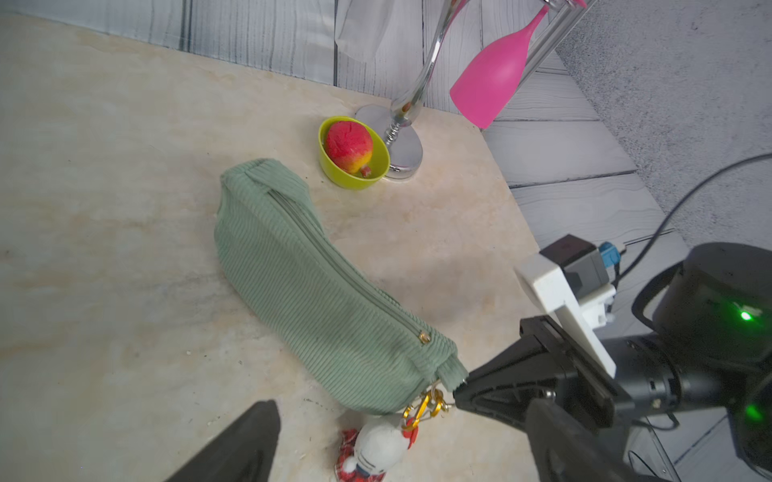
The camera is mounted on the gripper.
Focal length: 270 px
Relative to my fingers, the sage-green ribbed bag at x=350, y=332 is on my left.
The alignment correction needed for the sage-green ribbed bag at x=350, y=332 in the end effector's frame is 4.1 centimetres left and 8.1 centimetres down.
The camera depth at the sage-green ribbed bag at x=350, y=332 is 24.4 centimetres.
